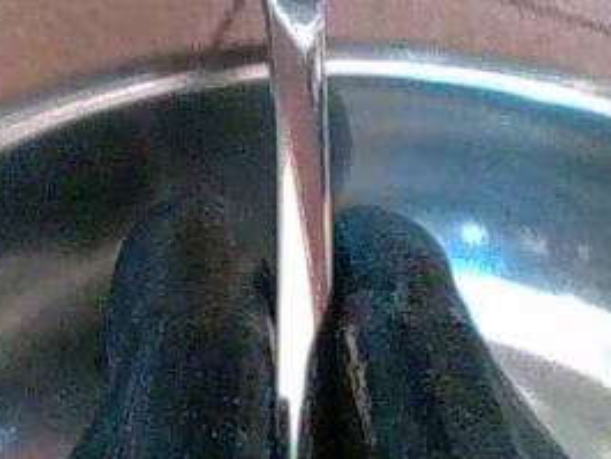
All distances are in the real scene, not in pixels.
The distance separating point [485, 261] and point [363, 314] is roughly 6.3 cm.
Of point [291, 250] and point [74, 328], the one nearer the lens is point [291, 250].
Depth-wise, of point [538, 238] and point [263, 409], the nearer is point [263, 409].
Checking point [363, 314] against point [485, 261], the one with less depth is point [363, 314].
